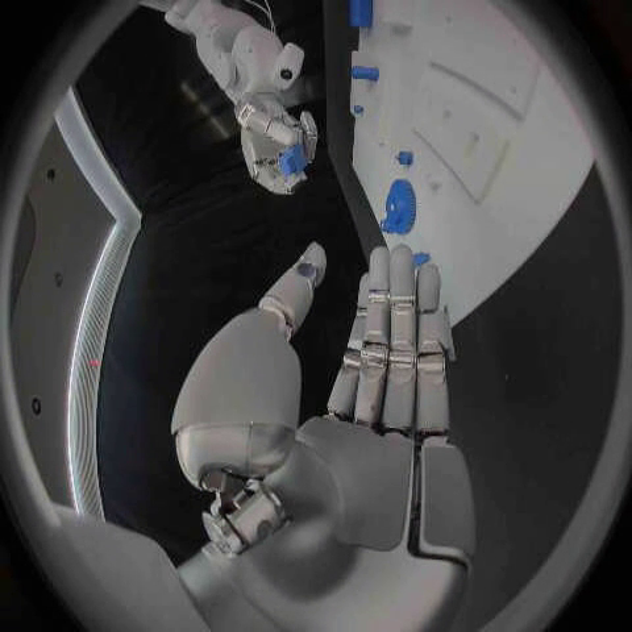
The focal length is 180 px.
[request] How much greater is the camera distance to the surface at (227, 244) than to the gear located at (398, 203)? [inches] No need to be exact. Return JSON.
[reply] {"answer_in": 25}
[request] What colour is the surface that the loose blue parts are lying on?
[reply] The loose blue parts are lying on a white surface.
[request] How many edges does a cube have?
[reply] A cube has twelve edges.
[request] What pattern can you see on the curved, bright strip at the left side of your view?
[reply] It has a pattern of many fine, closely spaced lines.
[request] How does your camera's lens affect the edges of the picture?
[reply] The wide, fisheye-like view is circular, with dark corners and a blurry rim around it.
